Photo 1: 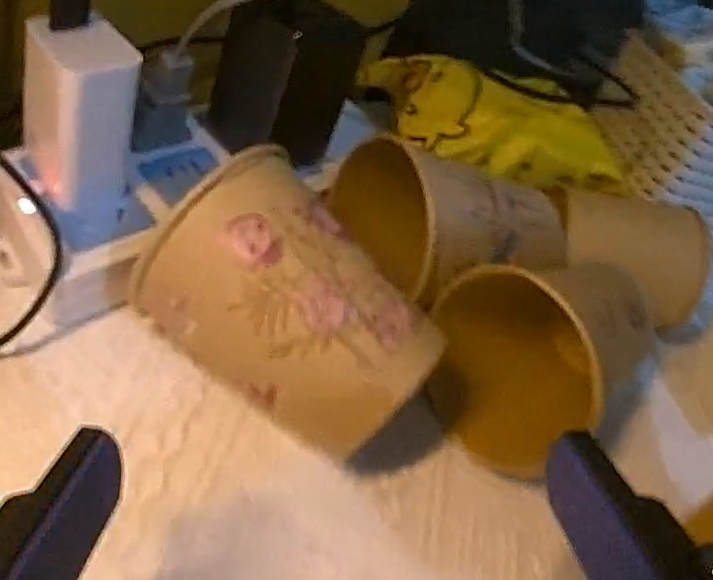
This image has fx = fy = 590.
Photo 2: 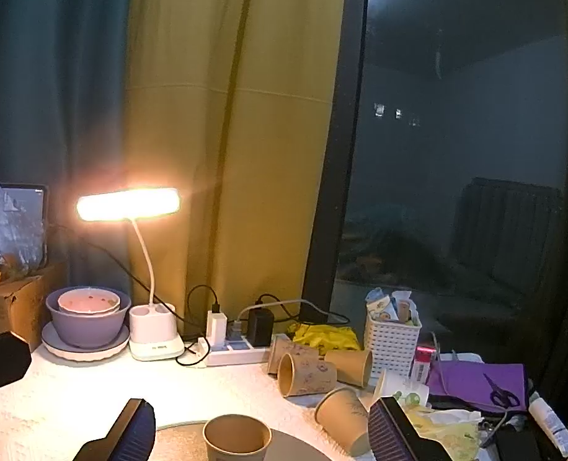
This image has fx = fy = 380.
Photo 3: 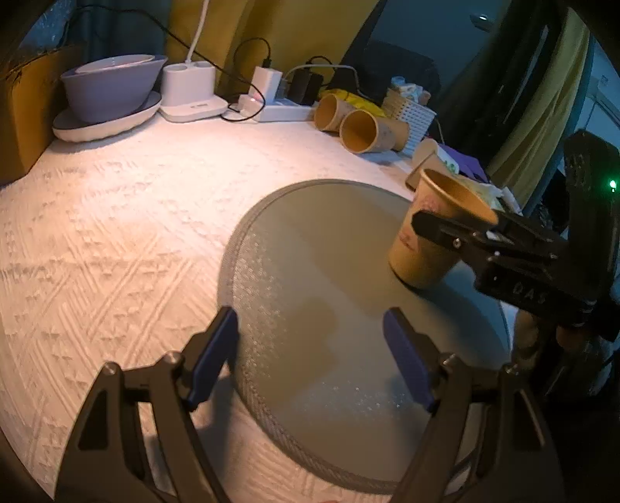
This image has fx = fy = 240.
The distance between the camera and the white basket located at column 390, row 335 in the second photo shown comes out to 665mm.
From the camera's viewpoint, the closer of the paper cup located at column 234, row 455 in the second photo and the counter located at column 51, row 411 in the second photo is the paper cup.
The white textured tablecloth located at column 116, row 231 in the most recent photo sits 128mm from the camera.
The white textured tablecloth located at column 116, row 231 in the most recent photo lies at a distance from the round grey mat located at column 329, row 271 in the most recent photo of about 163mm.
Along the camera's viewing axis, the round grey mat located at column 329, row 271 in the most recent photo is 174mm out.
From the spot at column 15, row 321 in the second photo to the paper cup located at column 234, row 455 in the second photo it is 448mm.
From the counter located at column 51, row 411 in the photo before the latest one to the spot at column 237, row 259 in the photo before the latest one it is 426mm.
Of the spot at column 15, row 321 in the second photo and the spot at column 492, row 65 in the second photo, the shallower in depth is the spot at column 15, row 321 in the second photo.
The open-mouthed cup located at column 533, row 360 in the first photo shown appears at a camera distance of 232mm.
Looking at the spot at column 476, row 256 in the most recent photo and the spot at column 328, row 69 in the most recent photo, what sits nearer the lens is the spot at column 476, row 256 in the most recent photo.
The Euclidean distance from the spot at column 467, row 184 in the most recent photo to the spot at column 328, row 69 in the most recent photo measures 345mm.
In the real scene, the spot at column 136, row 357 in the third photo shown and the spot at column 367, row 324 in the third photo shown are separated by 144mm, point to point.
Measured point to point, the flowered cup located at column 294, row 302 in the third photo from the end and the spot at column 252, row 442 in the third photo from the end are 56mm apart.
